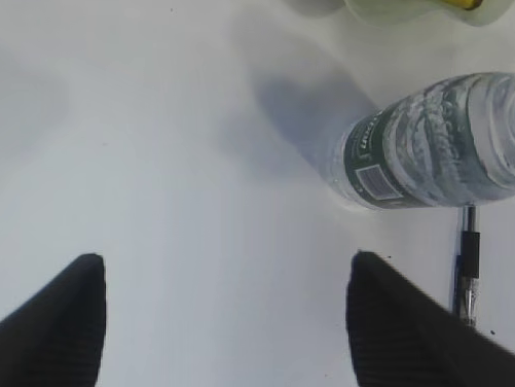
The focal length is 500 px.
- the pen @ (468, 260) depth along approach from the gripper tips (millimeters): 185
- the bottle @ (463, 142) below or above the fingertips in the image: above
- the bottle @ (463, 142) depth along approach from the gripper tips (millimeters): 96
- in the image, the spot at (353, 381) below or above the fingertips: below
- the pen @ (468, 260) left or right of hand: right
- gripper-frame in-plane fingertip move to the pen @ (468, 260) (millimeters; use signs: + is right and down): [+159, +109]
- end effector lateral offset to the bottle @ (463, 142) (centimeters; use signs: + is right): +9.7
